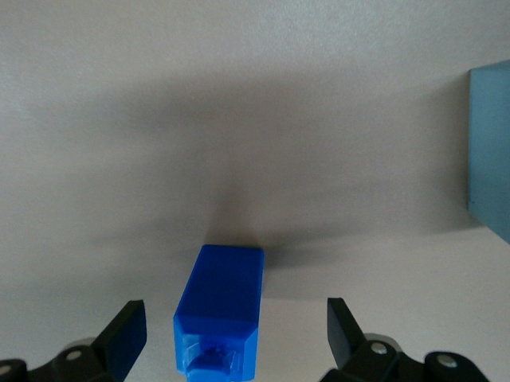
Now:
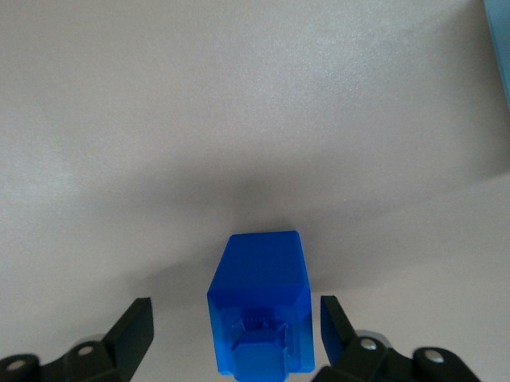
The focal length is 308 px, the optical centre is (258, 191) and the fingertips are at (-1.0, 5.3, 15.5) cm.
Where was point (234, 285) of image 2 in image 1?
[198, 312]
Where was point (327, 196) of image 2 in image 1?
[293, 224]
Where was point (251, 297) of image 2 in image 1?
[210, 327]
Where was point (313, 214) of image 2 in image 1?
[279, 239]
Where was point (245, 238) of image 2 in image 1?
[215, 250]
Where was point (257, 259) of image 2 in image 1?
[222, 283]
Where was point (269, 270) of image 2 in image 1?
[230, 298]
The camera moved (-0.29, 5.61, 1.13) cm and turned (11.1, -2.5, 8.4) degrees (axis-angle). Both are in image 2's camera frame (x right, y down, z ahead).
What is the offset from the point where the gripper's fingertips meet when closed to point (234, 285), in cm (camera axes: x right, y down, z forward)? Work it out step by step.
Same point in image 1: (198, 312)
Lens distortion: small
Without the rotation = (198, 312) rotated by (-11.1, 2.5, -8.4) degrees = (231, 394)
Parallax in y = 394 - 285 = 109 px
Pixels from centre = 394 - 191 = 203 px
Depth = (focal length * move down - pixels from centre * move ahead) / parallax = (308 * 5.61 - 203 * 1.13) / 109 = (1727.88 - 229.39) / 109 = 1498.49 / 109 = 13.7 cm
Right of the camera = (x - centre x) * depth / focal length = (234 - 258) * 13.7 / 308 = -1.1 cm
Down from the camera = (y - centre y) * depth / focal length = (285 - 191) * 13.7 / 308 = 4.2 cm
Offset = (right, down, depth) - fingertips = (-1.1, 4.2, 13.7) - (-1.0, 5.3, 15.5) = (-0.1, -1.1, -1.8) cm
Between the fingers? maybe
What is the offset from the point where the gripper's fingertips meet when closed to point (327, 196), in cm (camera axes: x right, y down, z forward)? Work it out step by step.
Same point in image 1: (293, 224)
Lens distortion: small
Without the rotation = (293, 224) rotated by (-11.1, 2.5, -8.4) degrees = (318, 280)
Parallax in y = 280 - 196 = 84 px
Pixels from centre = 280 - 191 = 89 px
Depth = (focal length * move down - pixels from centre * move ahead) / parallax = (308 * 5.61 - 89 * 1.13) / 84 = (1727.88 - 100.57) / 84 = 1627.31 / 84 = 19.4 cm
Right of the camera = (x - centre x) * depth / focal length = (327 - 258) * 19.4 / 308 = 4.3 cm
Down from the camera = (y - centre y) * depth / focal length = (196 - 191) * 19.4 / 308 = 0.3 cm
Offset = (right, down, depth) - fingertips = (4.3, 0.3, 19.4) - (-1.0, 5.3, 15.5) = (5.3, -5.0, 3.9) cm
Between the fingers? no
